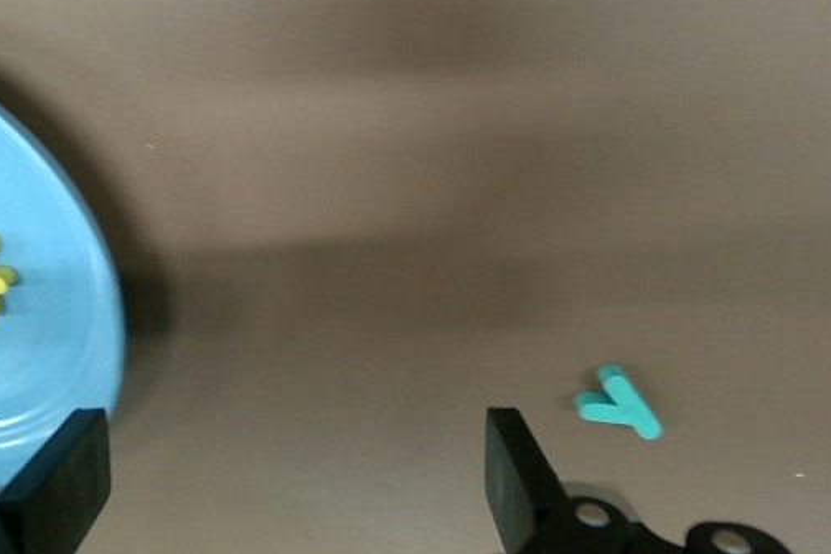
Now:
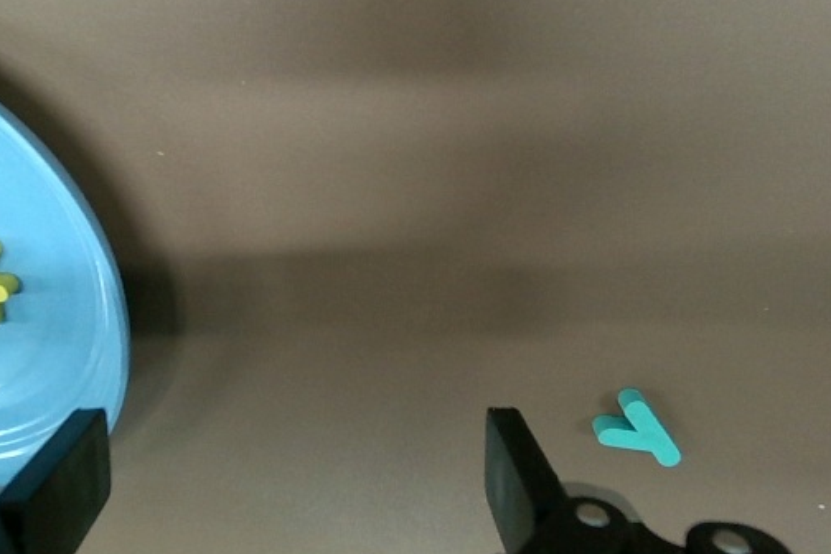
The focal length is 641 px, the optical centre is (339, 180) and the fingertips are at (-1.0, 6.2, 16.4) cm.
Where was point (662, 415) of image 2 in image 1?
[642, 390]
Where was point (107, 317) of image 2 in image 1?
[103, 309]
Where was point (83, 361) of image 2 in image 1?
[80, 352]
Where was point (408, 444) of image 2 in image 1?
[401, 426]
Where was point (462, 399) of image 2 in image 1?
[454, 383]
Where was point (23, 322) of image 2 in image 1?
[22, 314]
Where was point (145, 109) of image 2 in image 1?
[136, 105]
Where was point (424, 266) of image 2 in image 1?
[415, 255]
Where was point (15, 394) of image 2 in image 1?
[15, 385]
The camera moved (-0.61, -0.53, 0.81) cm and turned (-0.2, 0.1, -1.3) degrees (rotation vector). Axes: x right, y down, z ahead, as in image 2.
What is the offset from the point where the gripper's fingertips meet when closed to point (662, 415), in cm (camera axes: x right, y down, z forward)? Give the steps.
Match in image 1: (642, 390)
Lens distortion: small
Without the rotation = (642, 390) rotated by (0.2, -0.1, 1.3) degrees = (635, 394)
Disparity in x = 635 - 662 = -27 px
Pixels from centre = 635 - 339 = 296 px
Depth = (focal length × move right - pixels from centre × move ahead) / disparity = (641 × (-0.61) - 296 × 0.81) / (-27) = (-391.01 - 239.76) / (-27) = -630.77 / (-27) = 23.4 cm
Right of the camera ≈ 11.9 cm
Down from the camera ≈ 8.7 cm
From the fingertips = (right, down, depth) - fingertips = (11.9, 8.7, 23.4) - (-1.0, 6.2, 16.4) = (12.9, 2.5, 7.0) cm
Is that point where the fingertips would close? no
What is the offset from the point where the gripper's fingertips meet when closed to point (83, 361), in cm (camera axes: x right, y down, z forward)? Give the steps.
Match in image 1: (80, 352)
Lens distortion: small, but the shift is too small to rely on once the turn is undone
Estimated depth ≈ 23.8 cm
Right of the camera = (x - centre x) × depth / focal length = (83 - 339) × 23.8 / 641 = -9.5 cm
Down from the camera = (y - centre y) × depth / focal length = (361 - 180) × 23.8 / 641 = 6.7 cm
From the fingertips = (right, down, depth) - fingertips = (-9.5, 6.7, 23.8) - (-1.0, 6.2, 16.4) = (-8.5, 0.5, 7.4) cm
Is that point where the fingertips would close? no
